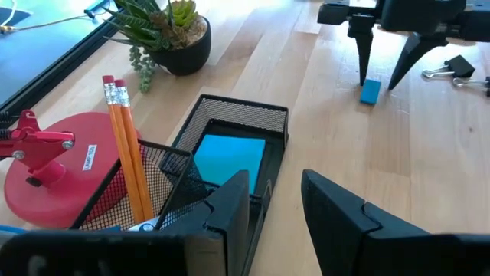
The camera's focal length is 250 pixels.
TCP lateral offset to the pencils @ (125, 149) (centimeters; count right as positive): -9.9
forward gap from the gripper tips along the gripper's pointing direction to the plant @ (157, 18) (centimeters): 24.2
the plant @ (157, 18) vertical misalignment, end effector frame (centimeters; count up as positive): 9.3
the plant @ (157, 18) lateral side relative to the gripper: left
